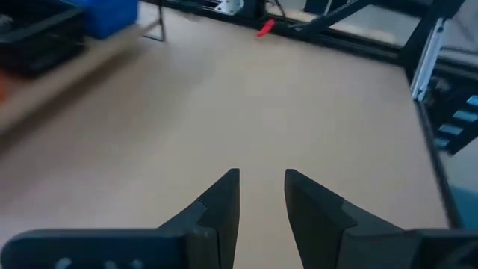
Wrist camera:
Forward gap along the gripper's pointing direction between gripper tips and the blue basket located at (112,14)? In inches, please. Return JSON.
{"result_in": 12.3}
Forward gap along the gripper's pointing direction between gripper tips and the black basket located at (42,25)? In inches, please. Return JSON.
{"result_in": 8.3}
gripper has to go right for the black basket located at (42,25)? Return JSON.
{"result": false}
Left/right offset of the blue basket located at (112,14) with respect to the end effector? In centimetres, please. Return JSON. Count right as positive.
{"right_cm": -20.9}
